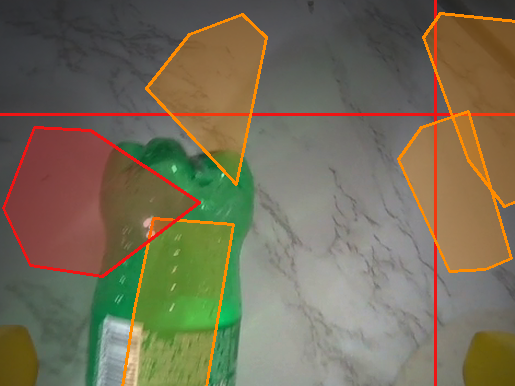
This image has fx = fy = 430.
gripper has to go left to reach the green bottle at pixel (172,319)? Yes.
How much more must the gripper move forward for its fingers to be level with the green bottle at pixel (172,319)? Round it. Looks like 4 cm.
